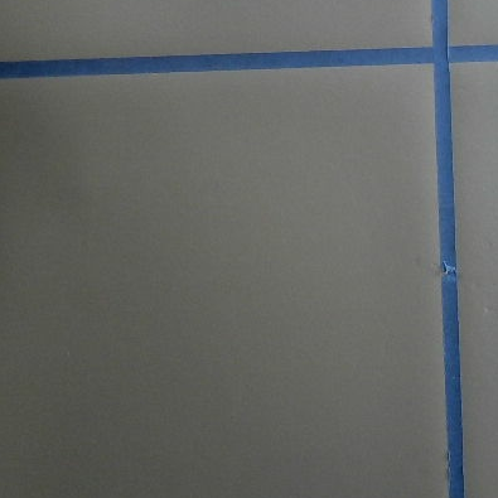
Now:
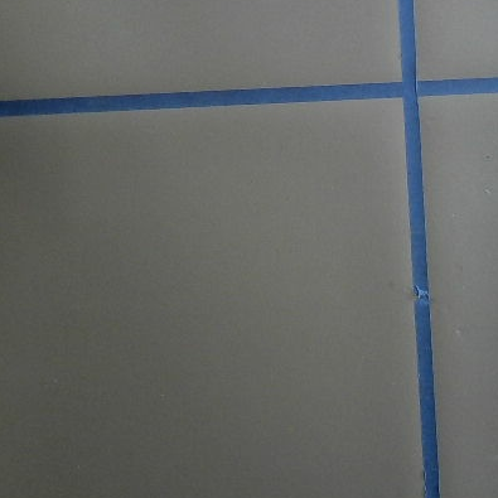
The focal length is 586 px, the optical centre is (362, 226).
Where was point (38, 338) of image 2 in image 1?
[50, 311]
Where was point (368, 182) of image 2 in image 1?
[395, 152]
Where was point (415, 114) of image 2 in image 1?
[446, 81]
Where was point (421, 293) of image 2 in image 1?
[449, 269]
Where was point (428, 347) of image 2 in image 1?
[454, 325]
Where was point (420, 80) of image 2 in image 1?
[451, 45]
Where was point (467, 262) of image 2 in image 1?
[497, 238]
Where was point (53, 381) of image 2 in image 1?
[66, 356]
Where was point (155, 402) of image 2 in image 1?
[172, 379]
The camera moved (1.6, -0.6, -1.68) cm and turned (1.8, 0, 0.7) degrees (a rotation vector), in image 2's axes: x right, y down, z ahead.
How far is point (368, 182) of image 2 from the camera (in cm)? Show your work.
Same point in image 1: (395, 152)
Lens distortion: small
With the camera's turn undone = (395, 152) rotated by (-1.8, 0, -0.7) degrees = (394, 170)
Parallax in x = 394 - 368 = 26 px
Pixels from centre = 394 - 362 = 32 px
Depth = (focal length · move right - pixels from centre · move ahead) / parallax = (586 · 1.6 - 32 · (-1.68)) / 26 = (937.6 - (-53.76)) / 26 = 991.36 / 26 = 38.1 cm
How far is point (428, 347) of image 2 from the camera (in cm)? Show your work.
Same point in image 1: (454, 325)
Lens distortion: small
With the camera's turn undone = (454, 325) rotated by (-1.8, 0, -0.7) degrees = (456, 343)
Parallax in x = 456 - 428 = 28 px
Pixels from centre = 456 - 362 = 94 px
Depth = (focal length · move right - pixels from centre · move ahead) / parallax = (586 · 1.6 - 94 · (-1.68)) / 28 = (937.6 - (-157.92)) / 28 = 1095.52 / 28 = 39.1 cm
